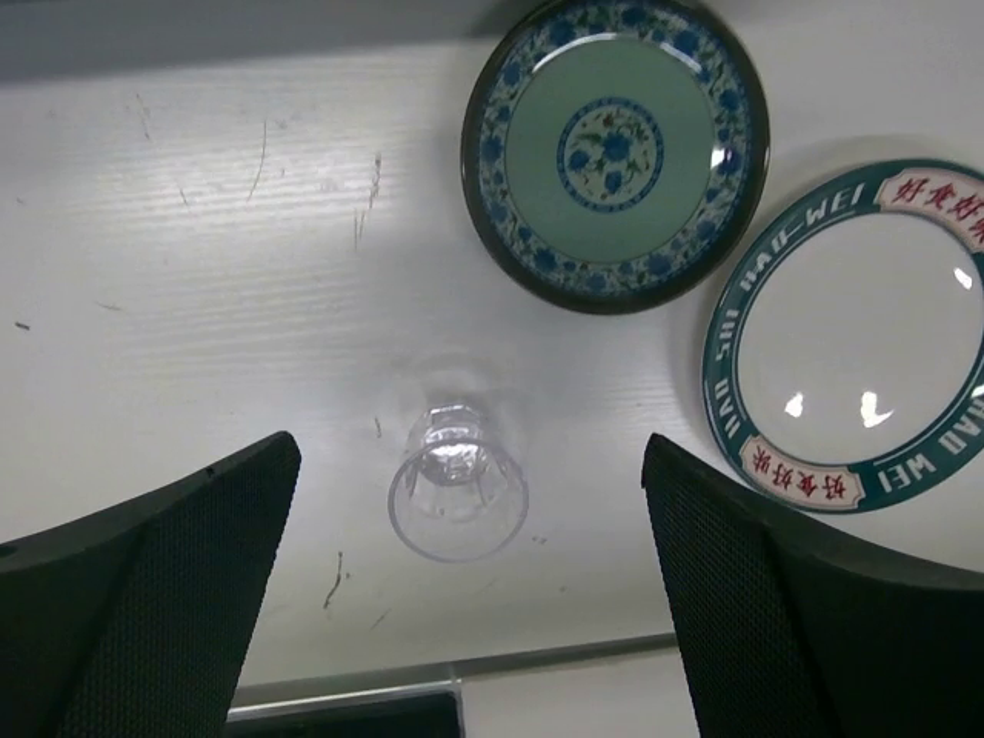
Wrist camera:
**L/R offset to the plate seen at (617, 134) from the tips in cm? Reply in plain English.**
7 centimeters right, approximately.

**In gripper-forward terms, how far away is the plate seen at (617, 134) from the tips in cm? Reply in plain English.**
19 centimeters in the pointing direction.

